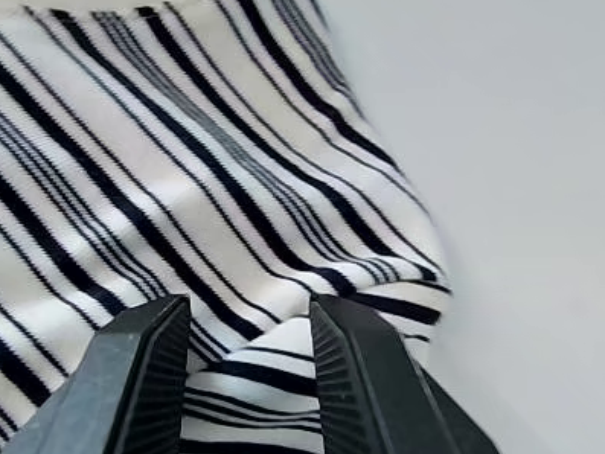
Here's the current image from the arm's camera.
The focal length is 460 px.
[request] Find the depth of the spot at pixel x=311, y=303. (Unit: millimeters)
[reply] Somewhere near 104 mm.
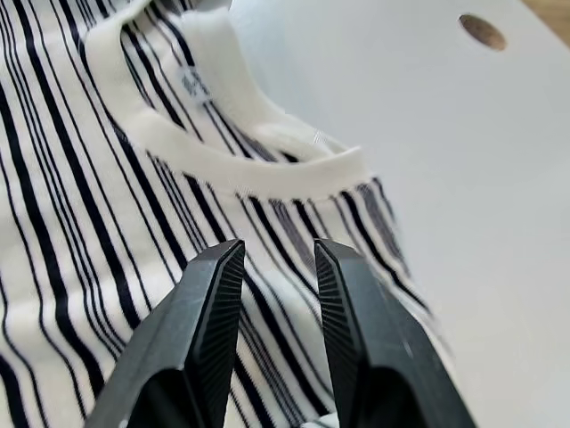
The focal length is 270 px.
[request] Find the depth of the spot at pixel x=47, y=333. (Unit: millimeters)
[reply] Somewhere near 93 mm.
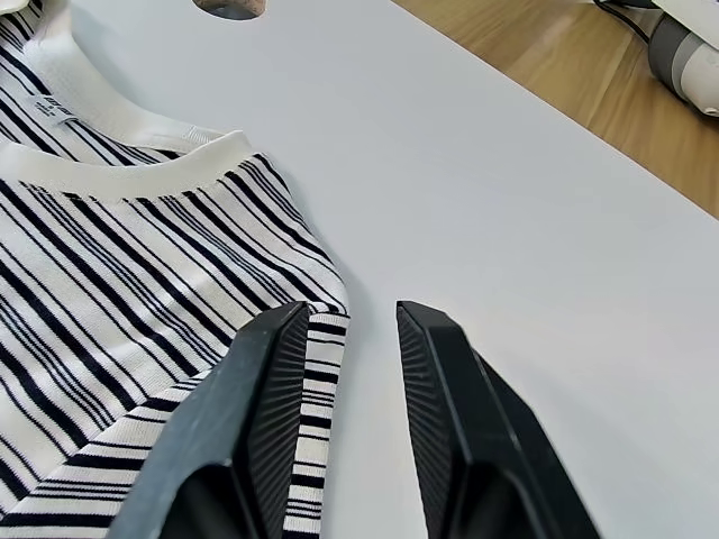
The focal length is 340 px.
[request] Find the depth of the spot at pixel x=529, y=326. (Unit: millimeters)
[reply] Somewhere near 173 mm.
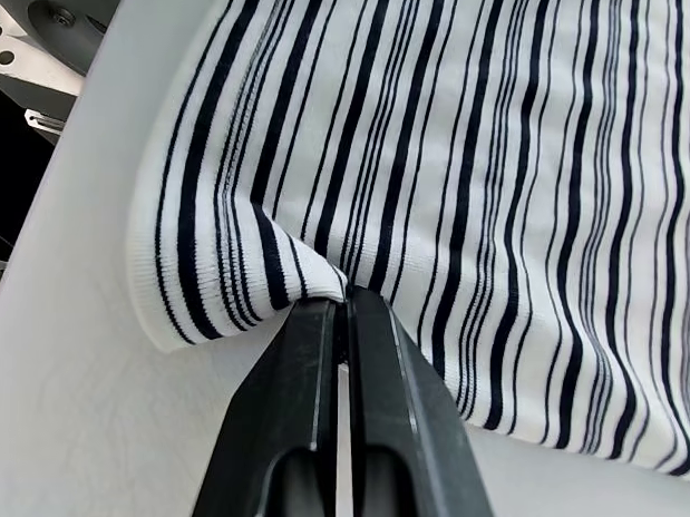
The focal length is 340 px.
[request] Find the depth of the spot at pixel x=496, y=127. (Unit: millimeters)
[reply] Somewhere near 120 mm.
